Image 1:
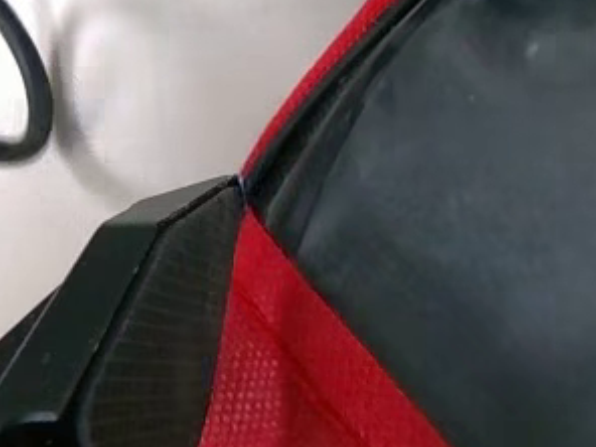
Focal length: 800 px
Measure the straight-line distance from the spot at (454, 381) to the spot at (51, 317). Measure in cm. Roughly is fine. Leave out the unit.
5
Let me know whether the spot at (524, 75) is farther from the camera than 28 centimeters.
no
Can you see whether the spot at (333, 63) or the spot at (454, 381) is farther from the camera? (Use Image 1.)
spot at (333, 63)
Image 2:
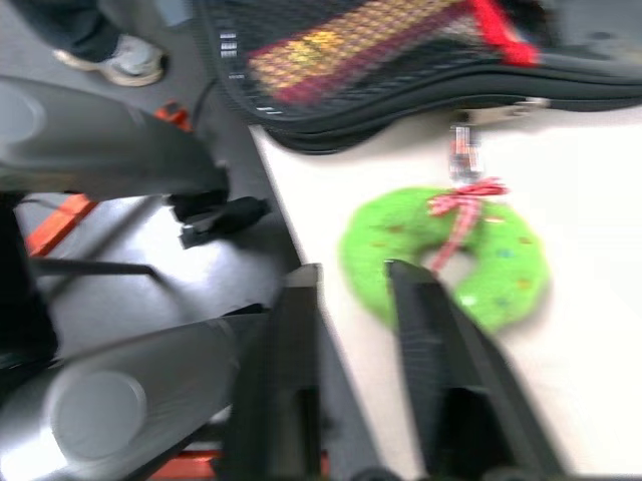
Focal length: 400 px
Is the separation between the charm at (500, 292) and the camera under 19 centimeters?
yes
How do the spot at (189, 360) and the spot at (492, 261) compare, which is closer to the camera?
spot at (492, 261)
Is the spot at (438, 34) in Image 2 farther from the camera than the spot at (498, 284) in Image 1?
yes
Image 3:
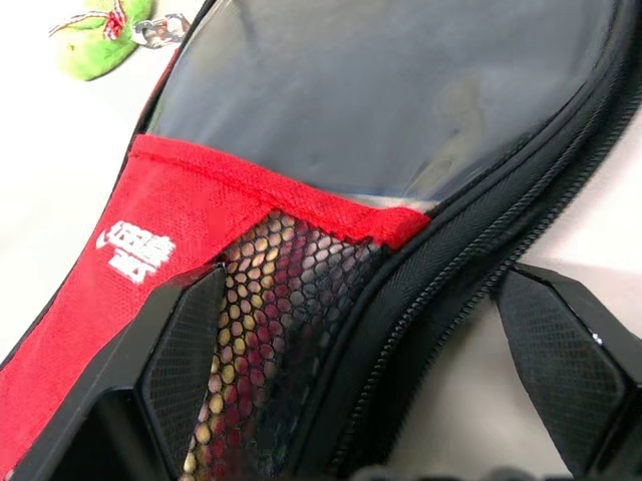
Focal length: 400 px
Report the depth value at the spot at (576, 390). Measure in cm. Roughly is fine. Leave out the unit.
7
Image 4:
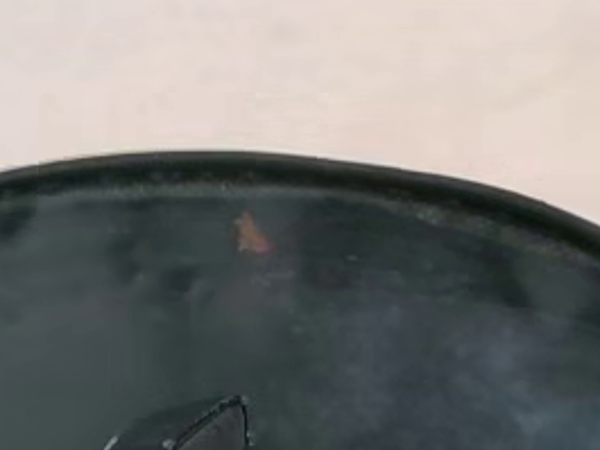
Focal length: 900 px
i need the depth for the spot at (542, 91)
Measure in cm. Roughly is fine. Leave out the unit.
16
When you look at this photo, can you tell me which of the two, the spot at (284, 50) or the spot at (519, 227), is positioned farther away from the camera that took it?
spot at (284, 50)
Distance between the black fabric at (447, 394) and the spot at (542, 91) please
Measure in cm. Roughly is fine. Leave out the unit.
7
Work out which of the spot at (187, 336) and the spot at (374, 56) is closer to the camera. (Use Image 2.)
spot at (374, 56)
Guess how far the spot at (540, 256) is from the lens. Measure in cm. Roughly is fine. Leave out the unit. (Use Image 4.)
12
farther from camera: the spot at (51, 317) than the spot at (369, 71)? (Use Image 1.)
no
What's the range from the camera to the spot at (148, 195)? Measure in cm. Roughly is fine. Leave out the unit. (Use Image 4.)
14
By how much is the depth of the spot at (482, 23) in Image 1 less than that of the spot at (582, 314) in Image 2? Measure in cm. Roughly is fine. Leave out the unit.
4
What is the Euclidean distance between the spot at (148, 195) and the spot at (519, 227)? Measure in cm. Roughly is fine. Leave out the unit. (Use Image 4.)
5
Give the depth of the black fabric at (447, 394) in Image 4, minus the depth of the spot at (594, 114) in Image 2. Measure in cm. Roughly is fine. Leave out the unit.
-6
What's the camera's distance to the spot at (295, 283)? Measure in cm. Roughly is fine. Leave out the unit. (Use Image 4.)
12
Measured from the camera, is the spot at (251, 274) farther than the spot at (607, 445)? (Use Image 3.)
yes
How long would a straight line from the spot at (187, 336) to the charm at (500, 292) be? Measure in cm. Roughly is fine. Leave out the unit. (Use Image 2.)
26
